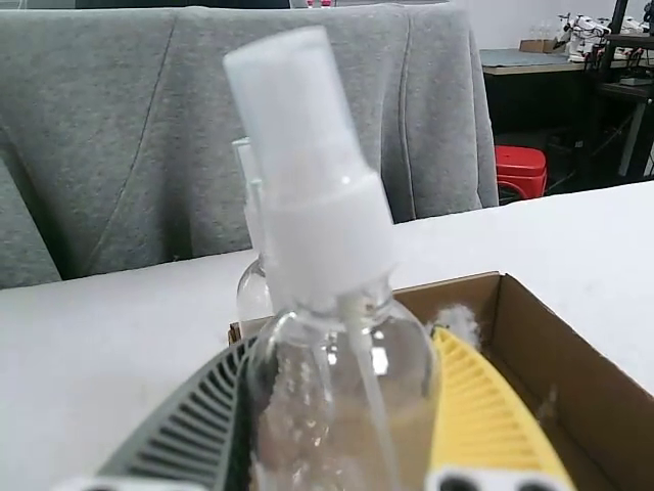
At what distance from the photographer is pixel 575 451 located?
212 mm

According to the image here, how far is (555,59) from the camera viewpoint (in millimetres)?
1466

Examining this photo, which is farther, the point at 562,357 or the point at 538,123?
the point at 538,123

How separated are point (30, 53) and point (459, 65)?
0.335m

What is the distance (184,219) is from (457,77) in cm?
27.2

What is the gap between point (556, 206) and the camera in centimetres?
46.7

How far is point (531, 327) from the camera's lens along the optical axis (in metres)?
0.239

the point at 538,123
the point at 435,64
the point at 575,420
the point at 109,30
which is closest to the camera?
the point at 575,420

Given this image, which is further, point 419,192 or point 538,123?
point 538,123

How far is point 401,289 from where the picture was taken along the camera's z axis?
25.4 centimetres

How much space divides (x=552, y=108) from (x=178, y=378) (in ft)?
5.476

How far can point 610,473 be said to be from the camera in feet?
0.635

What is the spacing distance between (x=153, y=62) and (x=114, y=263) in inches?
7.22

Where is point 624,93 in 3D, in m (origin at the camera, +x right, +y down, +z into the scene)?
(0.846, -0.434, 1.319)

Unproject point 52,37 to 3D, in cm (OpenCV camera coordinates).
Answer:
(-19.3, -14.6, 32.2)

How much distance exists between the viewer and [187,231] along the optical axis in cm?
41.8

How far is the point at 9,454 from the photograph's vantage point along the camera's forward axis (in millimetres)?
235
